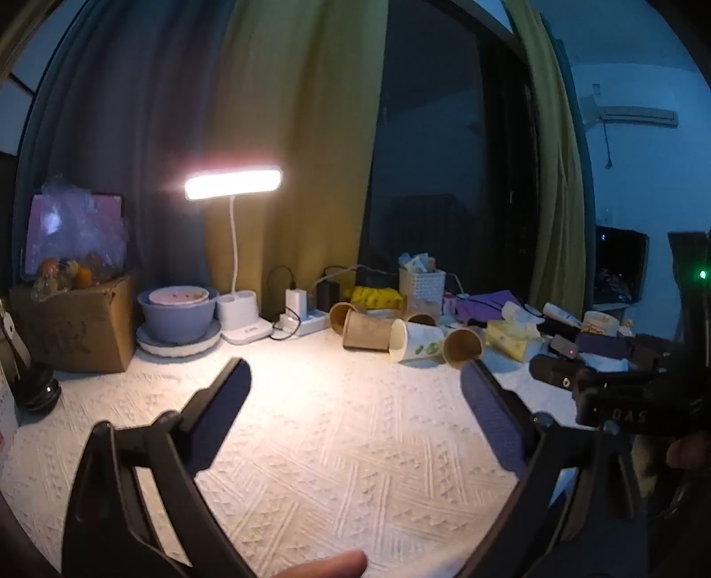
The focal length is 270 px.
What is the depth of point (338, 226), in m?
0.61
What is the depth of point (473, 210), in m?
1.19
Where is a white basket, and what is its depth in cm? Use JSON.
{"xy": [423, 286], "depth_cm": 66.8}
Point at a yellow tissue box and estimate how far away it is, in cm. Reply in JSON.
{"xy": [519, 342], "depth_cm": 43.4}
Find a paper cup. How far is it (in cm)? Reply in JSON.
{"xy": [411, 340], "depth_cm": 43.2}
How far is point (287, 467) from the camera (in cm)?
21.9
